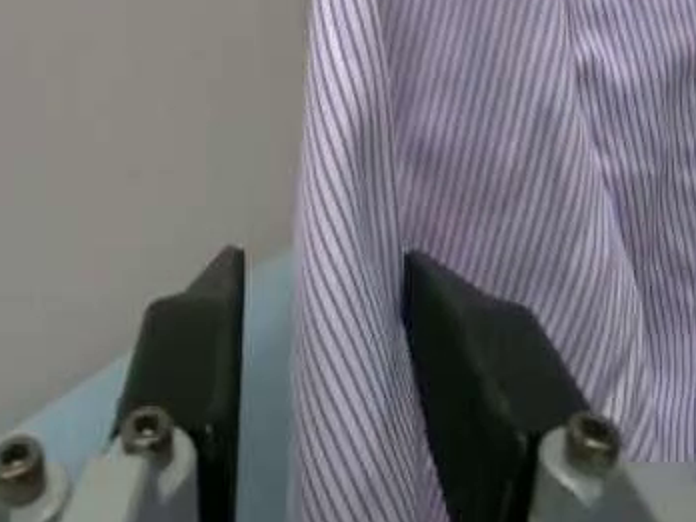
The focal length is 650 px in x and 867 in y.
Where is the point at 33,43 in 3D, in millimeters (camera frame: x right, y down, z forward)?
(-302, -157, 597)

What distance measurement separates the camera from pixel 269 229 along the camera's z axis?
2.902 ft

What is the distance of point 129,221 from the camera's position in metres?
0.688

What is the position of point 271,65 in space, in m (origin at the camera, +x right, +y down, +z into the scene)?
(-0.108, -0.201, 0.897)

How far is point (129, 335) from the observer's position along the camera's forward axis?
690 millimetres

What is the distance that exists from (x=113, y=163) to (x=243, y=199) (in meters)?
0.205

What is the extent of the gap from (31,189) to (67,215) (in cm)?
4.2

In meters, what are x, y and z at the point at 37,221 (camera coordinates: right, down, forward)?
(-0.299, -0.029, 0.595)

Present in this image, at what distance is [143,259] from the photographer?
2.309 ft

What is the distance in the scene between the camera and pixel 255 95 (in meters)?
0.865

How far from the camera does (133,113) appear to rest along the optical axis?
0.696 metres

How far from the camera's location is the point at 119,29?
683 millimetres

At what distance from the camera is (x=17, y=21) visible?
22.97 inches

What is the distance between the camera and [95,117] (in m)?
0.653

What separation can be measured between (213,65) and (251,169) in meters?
0.114
